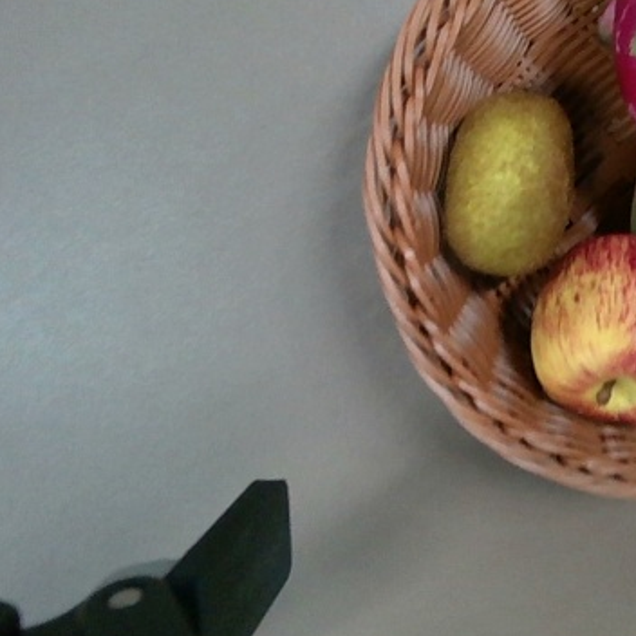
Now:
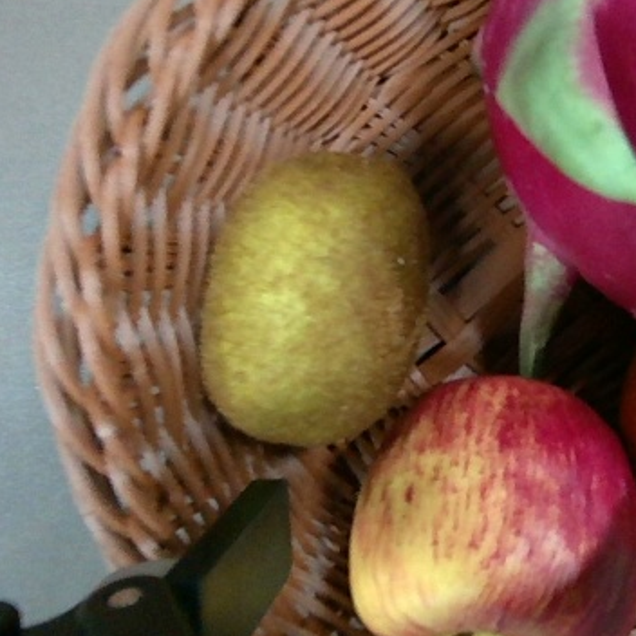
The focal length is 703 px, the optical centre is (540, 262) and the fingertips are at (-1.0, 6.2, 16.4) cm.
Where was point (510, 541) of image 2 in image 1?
out of view
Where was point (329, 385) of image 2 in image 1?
[531, 230]
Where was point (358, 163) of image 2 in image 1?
[535, 97]
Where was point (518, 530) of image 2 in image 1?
out of view
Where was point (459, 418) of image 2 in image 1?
[603, 254]
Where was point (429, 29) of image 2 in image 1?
[561, 10]
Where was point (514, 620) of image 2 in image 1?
out of view
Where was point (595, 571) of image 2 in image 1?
out of view
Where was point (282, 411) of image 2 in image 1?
[503, 246]
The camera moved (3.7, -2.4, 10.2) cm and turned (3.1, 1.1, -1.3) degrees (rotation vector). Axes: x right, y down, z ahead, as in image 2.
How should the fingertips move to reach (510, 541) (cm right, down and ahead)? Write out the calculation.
Same point in image 1: out of view, so can't triangulate
Depth ≈ 14.6 cm
Right of the camera = (x - centre x) × depth / focal length = (510 - 540) × 14.6 / 703 = -0.6 cm
Down from the camera = (y - centre y) × depth / focal length = (541 - 262) × 14.6 / 703 = 5.8 cm
Offset = (right, down, depth) - fingertips = (-0.6, 5.8, 14.6) - (-1.0, 6.2, 16.4) = (0.4, -0.4, -1.8) cm
If I closed now, would that point be between the fingertips? yes
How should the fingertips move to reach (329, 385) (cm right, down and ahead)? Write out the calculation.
Same point in image 1: (531, 230)
Lens distortion: small
With the camera's turn undone = (531, 230) rotated by (-3.1, -1.1, 1.3) degrees = (518, 268)
Shift in x = 518 - 329 = 189 px
Pixels from centre = 518 - 540 = -22 px
Depth = (focal length × move right - pixels from centre × move ahead) / shift = (703 × 3.7 - (-22) × 10.2) / 189 = (2601.1 - (-224.4)) / 189 = 2825.5 / 189 = 14.9 cm
Right of the camera = (x - centre x) × depth / focal length = (329 - 540) × 14.9 / 703 = -4.5 cm
Down from the camera = (y - centre y) × depth / focal length = (385 - 262) × 14.9 / 703 = 2.6 cm
Offset = (right, down, depth) - fingertips = (-4.5, 2.6, 14.9) - (-1.0, 6.2, 16.4) = (-3.5, -3.6, -1.5) cm
If I closed now, would that point be between the fingertips? no
